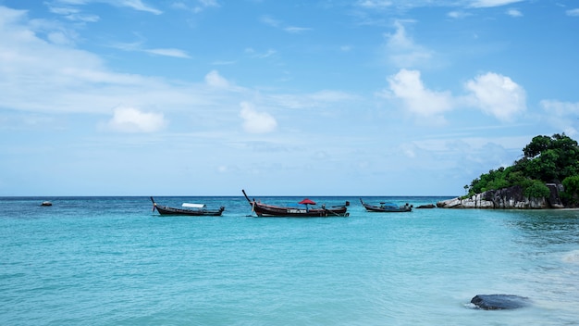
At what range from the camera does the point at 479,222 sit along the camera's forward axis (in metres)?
40.7

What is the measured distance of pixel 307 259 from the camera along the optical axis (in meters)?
20.2

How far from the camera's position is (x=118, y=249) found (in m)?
23.9

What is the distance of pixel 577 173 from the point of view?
2427 inches

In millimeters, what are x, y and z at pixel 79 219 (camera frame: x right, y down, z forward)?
(-21568, 5831, 47125)

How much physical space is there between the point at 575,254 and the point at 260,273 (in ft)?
44.8

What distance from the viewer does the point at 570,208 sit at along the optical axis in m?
59.2

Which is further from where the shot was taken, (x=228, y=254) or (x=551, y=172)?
(x=551, y=172)

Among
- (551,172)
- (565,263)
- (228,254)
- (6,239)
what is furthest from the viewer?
(551,172)

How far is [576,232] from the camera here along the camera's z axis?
30.1m

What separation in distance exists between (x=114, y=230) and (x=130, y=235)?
5.06 m

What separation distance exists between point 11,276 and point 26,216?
1656 inches

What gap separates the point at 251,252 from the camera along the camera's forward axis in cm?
2284

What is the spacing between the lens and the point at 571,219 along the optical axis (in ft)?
140

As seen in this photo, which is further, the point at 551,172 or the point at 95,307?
the point at 551,172

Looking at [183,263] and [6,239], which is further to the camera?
[6,239]

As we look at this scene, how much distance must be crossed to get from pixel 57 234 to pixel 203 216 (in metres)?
24.3

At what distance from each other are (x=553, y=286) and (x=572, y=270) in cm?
310

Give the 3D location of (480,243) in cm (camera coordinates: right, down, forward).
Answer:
(1051, 440, 2530)

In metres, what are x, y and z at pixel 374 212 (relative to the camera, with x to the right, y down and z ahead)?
(12.40, 7.25, 67.38)

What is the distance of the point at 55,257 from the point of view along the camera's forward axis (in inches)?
815

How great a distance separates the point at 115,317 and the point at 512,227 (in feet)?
105

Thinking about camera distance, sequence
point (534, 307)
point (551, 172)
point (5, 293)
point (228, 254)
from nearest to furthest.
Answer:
point (534, 307), point (5, 293), point (228, 254), point (551, 172)
